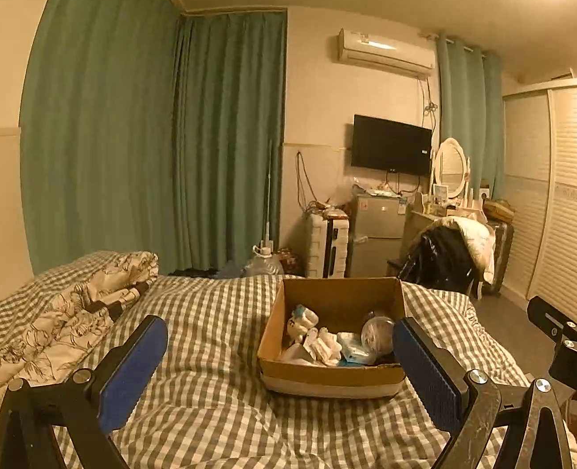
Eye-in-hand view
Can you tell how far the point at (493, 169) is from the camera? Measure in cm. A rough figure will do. 211 cm
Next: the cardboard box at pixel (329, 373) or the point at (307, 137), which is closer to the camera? the cardboard box at pixel (329, 373)
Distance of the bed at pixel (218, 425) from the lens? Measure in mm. 265 mm
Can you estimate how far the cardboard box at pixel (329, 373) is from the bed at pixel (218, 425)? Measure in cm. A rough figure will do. 16 cm
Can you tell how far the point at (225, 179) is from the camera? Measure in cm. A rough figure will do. 221 cm
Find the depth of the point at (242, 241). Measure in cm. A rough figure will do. 232 cm
